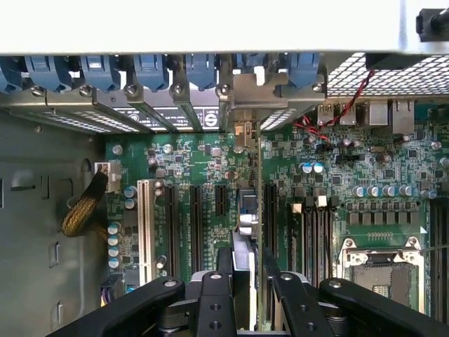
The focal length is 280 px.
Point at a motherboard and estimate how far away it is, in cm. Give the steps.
Location: (348, 198)
Endpoints: (108, 208), (431, 208)
Size in pixels = 431 − 108 = 323 px
Actual size ≈ 27.5 cm
Depth = focal length × actual size ÷ size in pixels = 280 × 27.5 ÷ 323 = 23.8 cm
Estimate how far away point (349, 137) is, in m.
0.23
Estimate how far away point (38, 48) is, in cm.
7.7
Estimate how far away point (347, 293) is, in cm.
9.5
